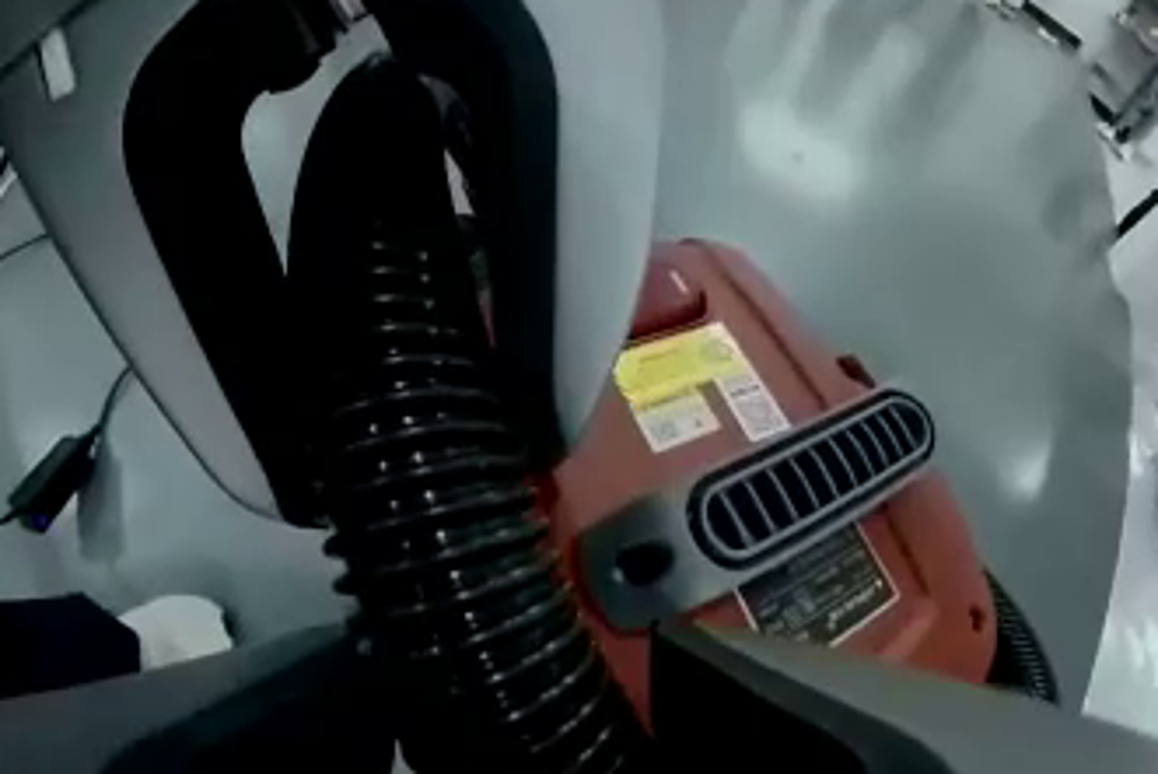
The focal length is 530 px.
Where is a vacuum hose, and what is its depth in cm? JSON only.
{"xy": [516, 730], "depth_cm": 5.2}
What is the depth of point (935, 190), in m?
1.01
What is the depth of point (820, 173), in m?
0.97
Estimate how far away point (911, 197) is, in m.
0.98
